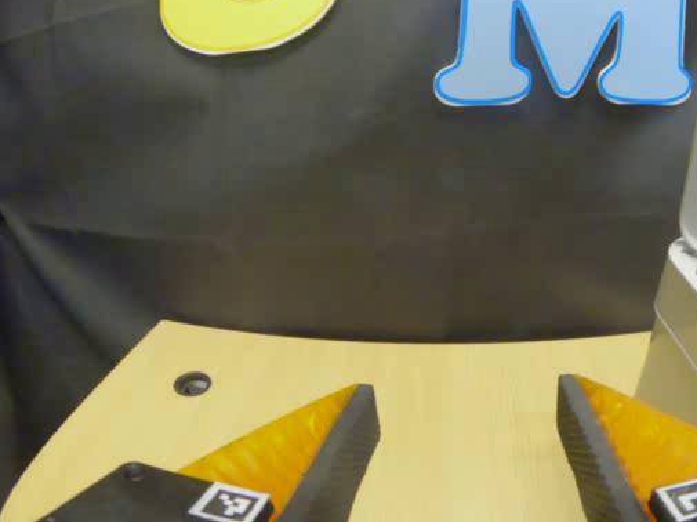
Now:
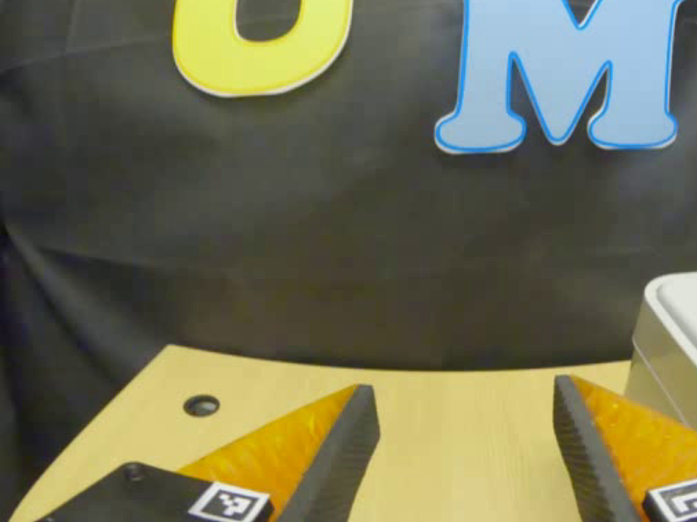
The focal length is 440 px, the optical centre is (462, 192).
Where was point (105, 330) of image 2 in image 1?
[97, 307]
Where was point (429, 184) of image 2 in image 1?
[429, 140]
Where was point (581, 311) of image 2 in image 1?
[596, 278]
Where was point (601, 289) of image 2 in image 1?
[616, 254]
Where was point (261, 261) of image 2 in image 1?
[253, 228]
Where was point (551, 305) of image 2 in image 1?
[561, 273]
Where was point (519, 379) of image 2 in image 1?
[527, 352]
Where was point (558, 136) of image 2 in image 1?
[566, 88]
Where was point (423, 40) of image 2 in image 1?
out of view
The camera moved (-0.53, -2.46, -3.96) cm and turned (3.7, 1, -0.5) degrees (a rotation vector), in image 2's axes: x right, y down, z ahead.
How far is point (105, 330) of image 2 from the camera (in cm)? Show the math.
In image 1: (97, 307)
Lens distortion: too large to triangulate
Depth ≈ 59.8 cm
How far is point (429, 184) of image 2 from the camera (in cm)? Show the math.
In image 1: (429, 140)
Lens distortion: too large to triangulate
Depth ≈ 59.7 cm
